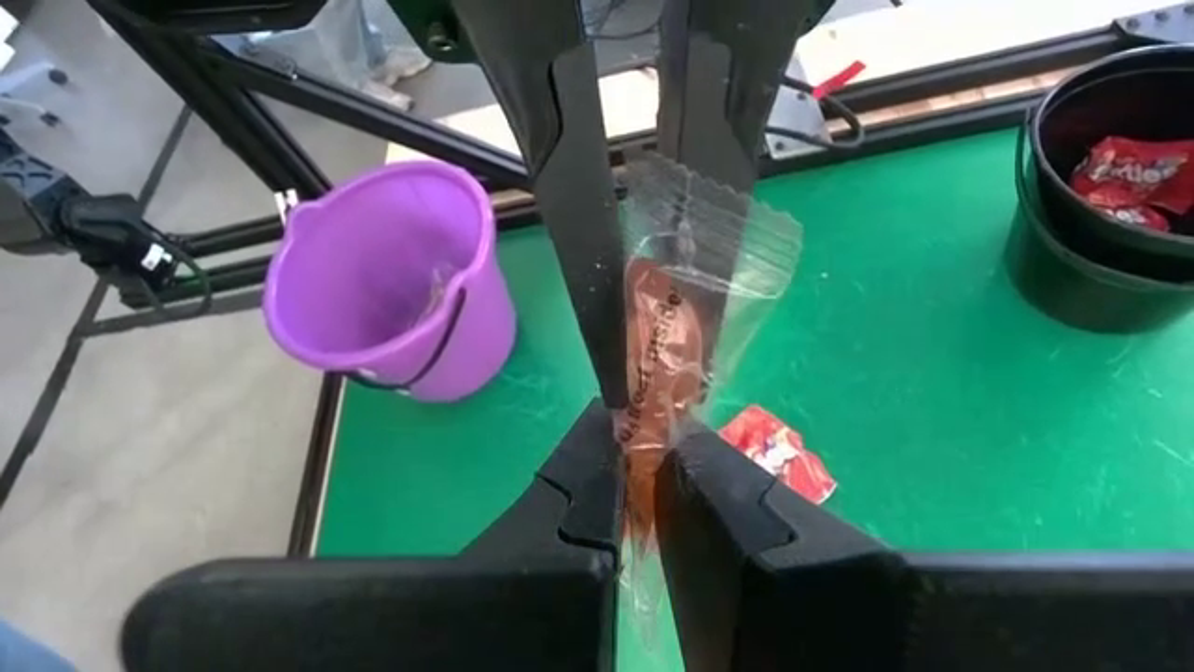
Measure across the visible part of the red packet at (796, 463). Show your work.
Real size ≈ 7.6 cm
Opposite edges: (735, 417), (833, 491)
Apparent size = √((833 − 735)² + (491 − 417)²) = 123 px
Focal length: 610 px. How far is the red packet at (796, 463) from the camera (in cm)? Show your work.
Distance = focal length × real size ÷ apparent size = 610 × 7.6 ÷ 123 = 37.7 cm
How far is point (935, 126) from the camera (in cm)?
48.6
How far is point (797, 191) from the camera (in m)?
0.506
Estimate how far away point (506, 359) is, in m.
0.496
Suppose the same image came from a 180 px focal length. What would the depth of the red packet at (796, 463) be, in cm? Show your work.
Distance = focal length × real size ÷ apparent size = 180 × 7.6 ÷ 123 = 11.1 cm
